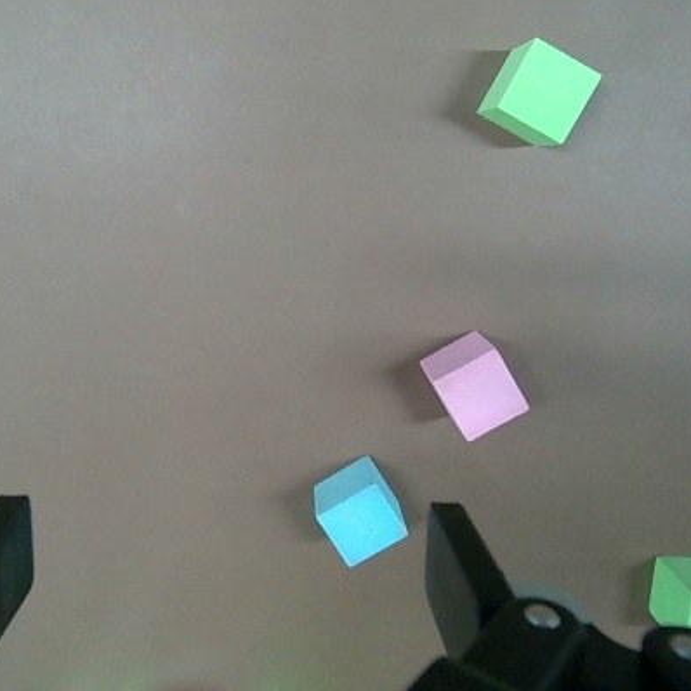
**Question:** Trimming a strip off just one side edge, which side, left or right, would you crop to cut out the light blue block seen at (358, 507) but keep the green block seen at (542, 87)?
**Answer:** Left.

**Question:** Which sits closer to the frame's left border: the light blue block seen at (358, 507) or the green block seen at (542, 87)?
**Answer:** The light blue block.

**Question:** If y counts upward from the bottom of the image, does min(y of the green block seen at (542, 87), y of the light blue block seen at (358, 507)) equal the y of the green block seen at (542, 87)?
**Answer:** No.

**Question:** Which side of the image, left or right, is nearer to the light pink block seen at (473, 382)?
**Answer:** Right.

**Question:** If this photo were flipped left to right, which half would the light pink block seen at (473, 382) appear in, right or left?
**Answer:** Left.

